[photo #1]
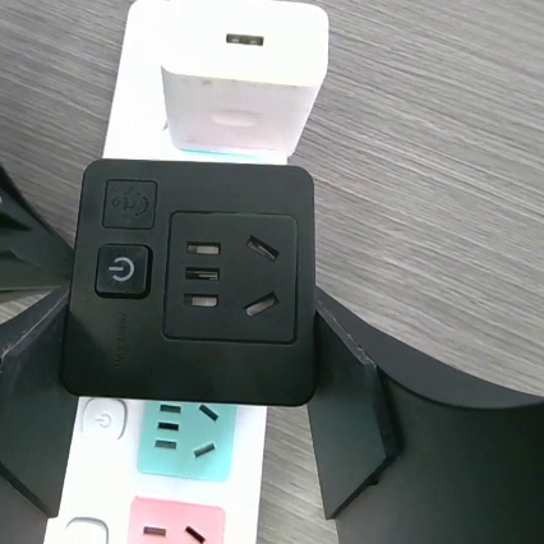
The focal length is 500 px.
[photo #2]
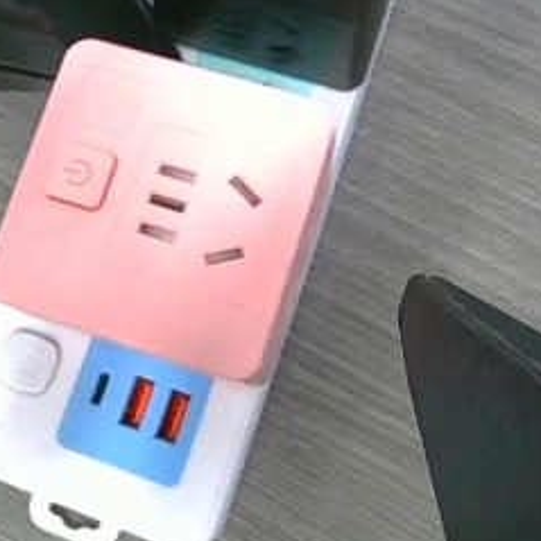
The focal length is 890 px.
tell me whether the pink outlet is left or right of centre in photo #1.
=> Left
